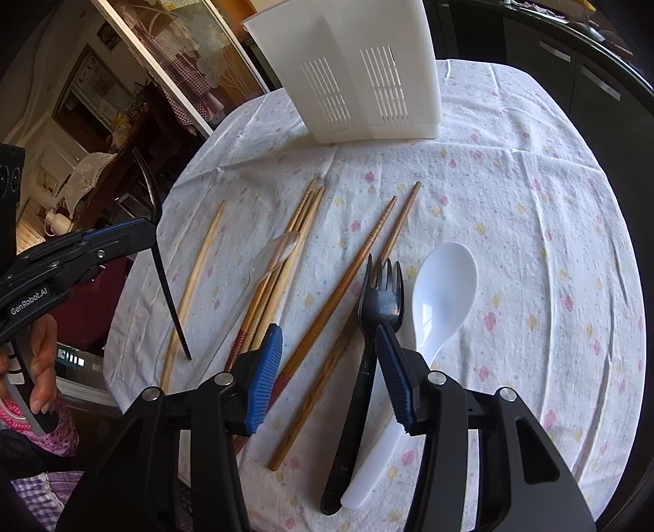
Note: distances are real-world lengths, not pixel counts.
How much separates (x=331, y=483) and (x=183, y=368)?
0.156 m

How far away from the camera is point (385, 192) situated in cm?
18.8

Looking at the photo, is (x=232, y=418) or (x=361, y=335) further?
(x=361, y=335)

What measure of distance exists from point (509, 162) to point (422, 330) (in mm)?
159

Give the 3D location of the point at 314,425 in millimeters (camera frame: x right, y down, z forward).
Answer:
(-6, 93, 131)

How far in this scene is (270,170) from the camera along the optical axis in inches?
10.20

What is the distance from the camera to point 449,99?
0.216 metres

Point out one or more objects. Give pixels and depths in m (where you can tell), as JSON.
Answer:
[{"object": "holder", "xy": [360, 74], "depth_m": 0.156}, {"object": "clear plastic spoon", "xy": [278, 252]}, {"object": "white spoon", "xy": [442, 295], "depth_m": 0.133}, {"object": "single chopstick", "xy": [194, 277], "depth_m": 0.227}]

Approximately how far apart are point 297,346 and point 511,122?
290 mm

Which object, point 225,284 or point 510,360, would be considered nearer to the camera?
point 510,360

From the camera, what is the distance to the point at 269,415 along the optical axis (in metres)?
0.143

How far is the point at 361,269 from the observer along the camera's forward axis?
6.53 inches

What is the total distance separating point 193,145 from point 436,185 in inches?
70.18

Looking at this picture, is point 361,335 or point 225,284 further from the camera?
point 225,284

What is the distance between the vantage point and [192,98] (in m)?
0.984

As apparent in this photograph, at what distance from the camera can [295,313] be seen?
0.557 feet

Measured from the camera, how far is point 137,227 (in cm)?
12.2

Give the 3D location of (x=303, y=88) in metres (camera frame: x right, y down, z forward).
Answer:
(-0.019, -0.163, 0.184)
